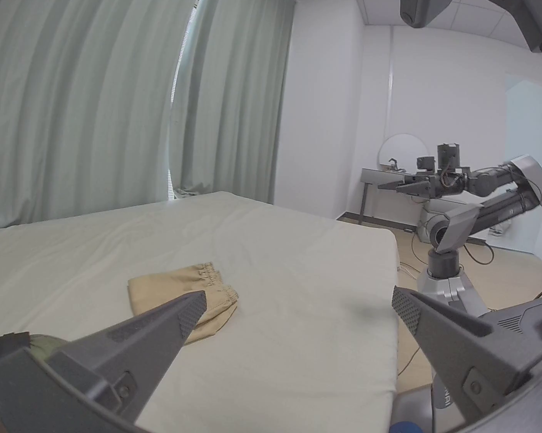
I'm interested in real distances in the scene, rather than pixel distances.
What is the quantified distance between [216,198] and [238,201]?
19.5cm

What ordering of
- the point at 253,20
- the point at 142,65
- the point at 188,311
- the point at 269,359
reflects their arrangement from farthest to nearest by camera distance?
the point at 253,20 > the point at 142,65 > the point at 269,359 > the point at 188,311

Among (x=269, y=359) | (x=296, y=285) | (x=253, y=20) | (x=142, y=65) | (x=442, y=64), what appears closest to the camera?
(x=269, y=359)

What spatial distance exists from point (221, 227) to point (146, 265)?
0.44m

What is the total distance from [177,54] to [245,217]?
121.0cm

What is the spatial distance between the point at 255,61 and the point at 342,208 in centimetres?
199.5

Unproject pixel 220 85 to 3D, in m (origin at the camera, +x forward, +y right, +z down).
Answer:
(1.403, -0.437, -1.052)

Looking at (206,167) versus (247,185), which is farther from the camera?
(247,185)

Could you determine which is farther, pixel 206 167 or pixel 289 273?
pixel 206 167

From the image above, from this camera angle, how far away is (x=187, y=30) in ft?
3.31

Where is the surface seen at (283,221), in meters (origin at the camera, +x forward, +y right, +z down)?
(1.181, 0.075, 0.028)

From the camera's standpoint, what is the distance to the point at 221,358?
355 millimetres

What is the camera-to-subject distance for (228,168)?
5.948ft

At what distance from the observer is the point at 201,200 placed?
4.829 feet

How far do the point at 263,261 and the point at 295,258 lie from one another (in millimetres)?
127

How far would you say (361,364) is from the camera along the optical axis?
33.8 cm

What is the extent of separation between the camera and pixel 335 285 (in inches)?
24.00

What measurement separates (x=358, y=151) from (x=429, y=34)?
83.18 inches

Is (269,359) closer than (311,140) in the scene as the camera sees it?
Yes

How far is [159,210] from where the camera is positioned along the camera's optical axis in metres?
1.14

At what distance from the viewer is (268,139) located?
213.7 cm

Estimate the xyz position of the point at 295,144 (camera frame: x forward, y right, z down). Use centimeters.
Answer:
(219.2, 27.8, -82.9)

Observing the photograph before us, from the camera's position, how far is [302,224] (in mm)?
1163
